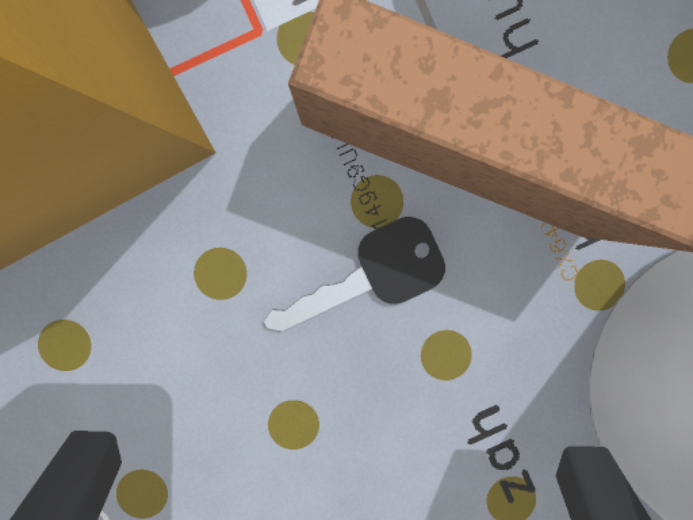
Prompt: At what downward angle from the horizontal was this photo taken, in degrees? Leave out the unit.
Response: 84

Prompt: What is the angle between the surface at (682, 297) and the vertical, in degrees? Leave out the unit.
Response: 0

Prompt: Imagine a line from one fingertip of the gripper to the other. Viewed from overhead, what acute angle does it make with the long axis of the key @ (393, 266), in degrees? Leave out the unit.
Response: 27

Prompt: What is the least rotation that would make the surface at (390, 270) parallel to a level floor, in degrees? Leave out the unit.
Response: 0

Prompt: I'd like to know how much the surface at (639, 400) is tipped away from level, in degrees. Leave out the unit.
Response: 90

